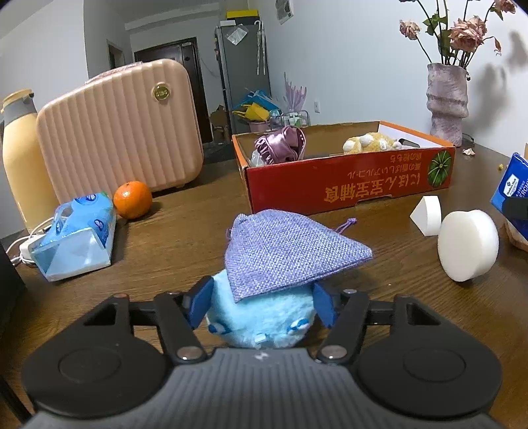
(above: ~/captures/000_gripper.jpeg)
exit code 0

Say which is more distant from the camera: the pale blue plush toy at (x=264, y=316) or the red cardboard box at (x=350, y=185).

The red cardboard box, by depth.

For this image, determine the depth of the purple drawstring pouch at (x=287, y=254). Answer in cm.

About 14.5 centimeters from the camera.

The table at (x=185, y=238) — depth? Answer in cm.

28.6 centimeters, roughly.

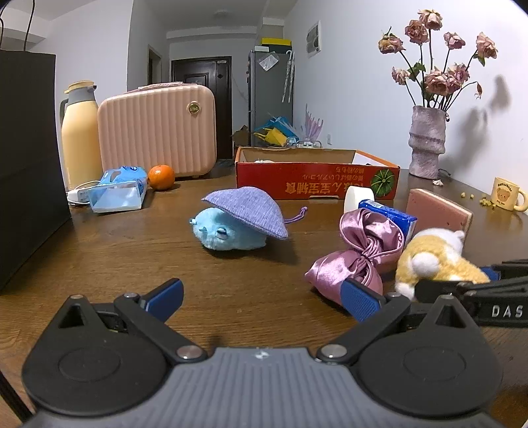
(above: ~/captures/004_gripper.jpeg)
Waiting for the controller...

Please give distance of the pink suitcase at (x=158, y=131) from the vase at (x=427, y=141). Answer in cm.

78.5 centimeters

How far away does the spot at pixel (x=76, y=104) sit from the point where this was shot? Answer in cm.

Close to 47.0 centimeters.

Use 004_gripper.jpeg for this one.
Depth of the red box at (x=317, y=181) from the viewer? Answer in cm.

The red box at (x=317, y=181) sits about 44.1 centimeters away.

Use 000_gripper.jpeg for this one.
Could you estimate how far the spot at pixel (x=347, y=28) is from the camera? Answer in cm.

Depth: 106.0 centimeters.

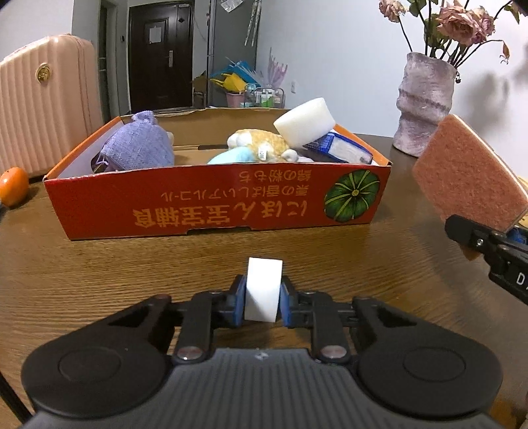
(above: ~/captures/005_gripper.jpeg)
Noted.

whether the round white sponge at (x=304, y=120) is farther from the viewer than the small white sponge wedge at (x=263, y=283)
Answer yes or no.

yes

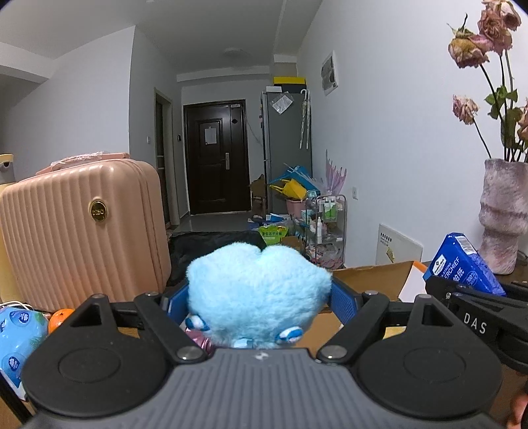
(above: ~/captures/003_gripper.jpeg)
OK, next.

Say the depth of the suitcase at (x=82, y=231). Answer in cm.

The camera is 26.1 centimeters from the suitcase at (x=82, y=231).

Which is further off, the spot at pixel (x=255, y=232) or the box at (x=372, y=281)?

The spot at pixel (x=255, y=232).

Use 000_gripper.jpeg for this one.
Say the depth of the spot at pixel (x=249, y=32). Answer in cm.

231.0 centimeters from the camera.

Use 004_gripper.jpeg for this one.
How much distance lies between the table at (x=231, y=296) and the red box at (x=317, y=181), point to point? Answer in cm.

Best guess: 29.4 centimeters.

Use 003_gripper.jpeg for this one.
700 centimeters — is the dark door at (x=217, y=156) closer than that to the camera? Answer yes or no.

yes

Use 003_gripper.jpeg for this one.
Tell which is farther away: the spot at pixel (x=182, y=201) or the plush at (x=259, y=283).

Farther: the spot at pixel (x=182, y=201)

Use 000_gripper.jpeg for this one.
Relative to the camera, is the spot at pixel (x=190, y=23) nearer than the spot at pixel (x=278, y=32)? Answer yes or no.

no

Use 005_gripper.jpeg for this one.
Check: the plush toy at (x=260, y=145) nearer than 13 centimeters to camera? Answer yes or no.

no

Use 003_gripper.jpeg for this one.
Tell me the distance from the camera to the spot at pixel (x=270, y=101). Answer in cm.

Around 264.8 centimeters.

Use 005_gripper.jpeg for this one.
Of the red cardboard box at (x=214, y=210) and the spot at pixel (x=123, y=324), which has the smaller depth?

It looks like the spot at pixel (x=123, y=324) is nearer.

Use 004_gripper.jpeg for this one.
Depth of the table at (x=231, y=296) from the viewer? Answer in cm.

It's 21.7 centimeters away.

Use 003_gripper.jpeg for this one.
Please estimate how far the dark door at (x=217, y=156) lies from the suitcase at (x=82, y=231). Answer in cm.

Around 440.2 centimeters.

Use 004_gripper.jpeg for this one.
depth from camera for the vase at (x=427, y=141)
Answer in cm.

Roughly 63.3 centimeters from the viewpoint.

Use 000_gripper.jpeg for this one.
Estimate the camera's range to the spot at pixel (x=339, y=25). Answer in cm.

Looks like 111.5 centimeters.

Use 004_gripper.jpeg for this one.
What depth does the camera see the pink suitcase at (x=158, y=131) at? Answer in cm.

52.7 centimeters.

